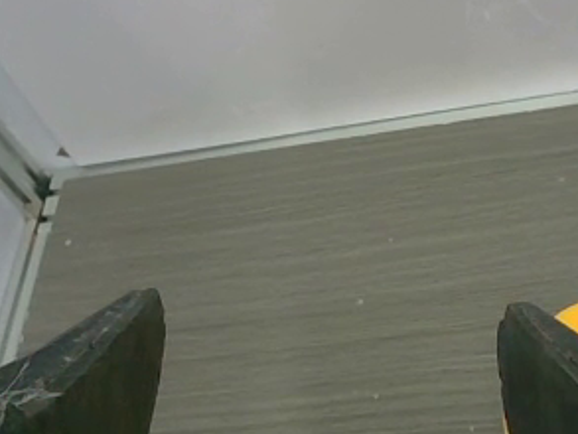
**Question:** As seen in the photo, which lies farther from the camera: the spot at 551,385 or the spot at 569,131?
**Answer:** the spot at 569,131

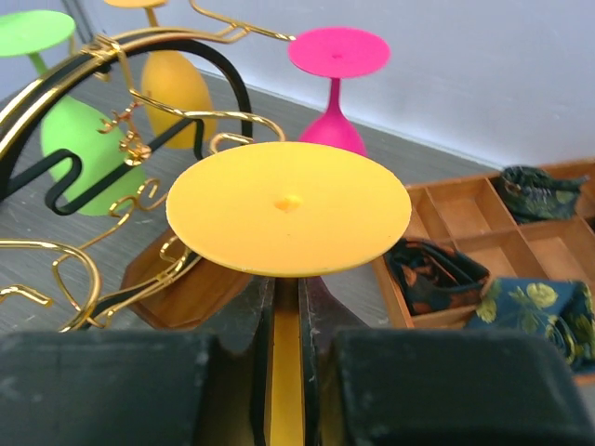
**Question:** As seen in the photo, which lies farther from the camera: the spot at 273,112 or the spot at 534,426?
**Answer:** the spot at 273,112

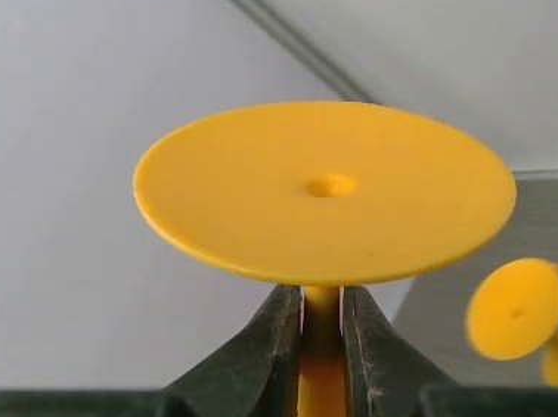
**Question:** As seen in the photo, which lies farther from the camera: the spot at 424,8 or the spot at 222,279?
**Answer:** the spot at 222,279

